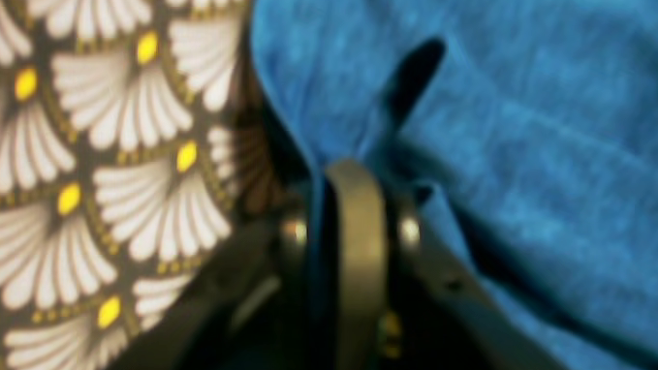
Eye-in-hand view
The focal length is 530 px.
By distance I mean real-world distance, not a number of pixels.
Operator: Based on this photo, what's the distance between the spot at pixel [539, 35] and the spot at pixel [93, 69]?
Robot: 4.4 in
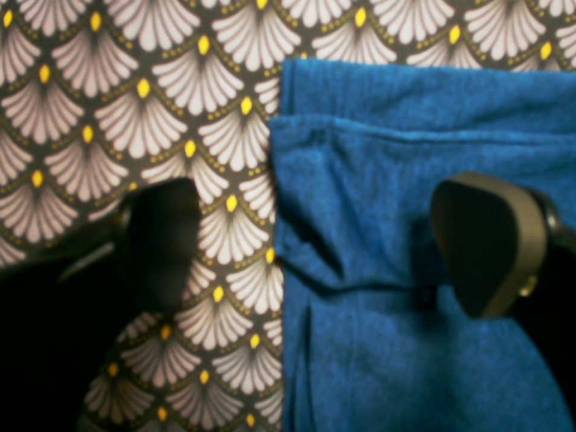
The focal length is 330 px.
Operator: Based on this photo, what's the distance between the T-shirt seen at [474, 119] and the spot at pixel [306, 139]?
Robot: 2.7 in
